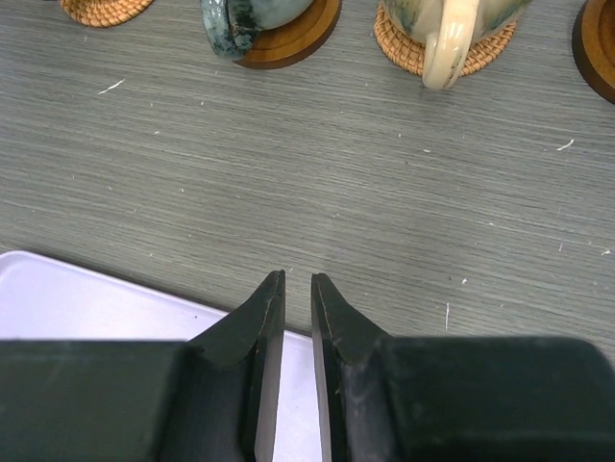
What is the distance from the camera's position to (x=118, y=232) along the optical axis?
0.285 metres

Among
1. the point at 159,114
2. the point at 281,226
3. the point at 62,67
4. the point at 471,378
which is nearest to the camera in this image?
the point at 471,378

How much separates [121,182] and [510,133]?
285mm

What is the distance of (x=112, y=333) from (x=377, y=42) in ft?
0.941

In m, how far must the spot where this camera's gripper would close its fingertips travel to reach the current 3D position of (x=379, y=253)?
0.116

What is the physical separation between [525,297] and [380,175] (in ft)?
0.394

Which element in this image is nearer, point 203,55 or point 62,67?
point 203,55

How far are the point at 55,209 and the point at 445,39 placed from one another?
0.985ft

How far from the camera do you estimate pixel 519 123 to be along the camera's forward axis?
251mm

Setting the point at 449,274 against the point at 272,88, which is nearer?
the point at 449,274

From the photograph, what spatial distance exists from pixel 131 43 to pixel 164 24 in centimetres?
3.3

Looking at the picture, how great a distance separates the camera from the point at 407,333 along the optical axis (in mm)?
241

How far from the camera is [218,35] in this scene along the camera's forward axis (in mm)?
223

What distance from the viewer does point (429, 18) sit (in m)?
0.208

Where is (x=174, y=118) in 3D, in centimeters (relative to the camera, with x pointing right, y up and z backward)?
(-10.0, 9.1, -29.4)

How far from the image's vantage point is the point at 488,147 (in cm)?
25.2

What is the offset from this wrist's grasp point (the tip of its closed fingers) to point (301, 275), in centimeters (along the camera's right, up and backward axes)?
(0.1, -1.0, -10.9)

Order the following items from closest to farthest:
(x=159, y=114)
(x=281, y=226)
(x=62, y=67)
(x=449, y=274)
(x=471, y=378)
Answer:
(x=471, y=378), (x=449, y=274), (x=281, y=226), (x=159, y=114), (x=62, y=67)

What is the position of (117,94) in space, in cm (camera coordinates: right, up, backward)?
(-15.1, 11.5, -30.6)

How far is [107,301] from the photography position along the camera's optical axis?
10.84 inches

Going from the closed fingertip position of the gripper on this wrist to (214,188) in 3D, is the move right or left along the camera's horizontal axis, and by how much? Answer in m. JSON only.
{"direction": "left", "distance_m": 0.062}

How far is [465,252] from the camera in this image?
0.244 metres

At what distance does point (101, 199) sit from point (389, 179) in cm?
21.9

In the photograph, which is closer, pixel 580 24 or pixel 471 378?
pixel 471 378

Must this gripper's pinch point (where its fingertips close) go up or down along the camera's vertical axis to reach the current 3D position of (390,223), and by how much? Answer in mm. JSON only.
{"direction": "up", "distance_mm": 26}

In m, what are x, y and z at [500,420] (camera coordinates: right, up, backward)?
(0.016, -0.015, -0.030)

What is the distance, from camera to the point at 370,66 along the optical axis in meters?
0.275
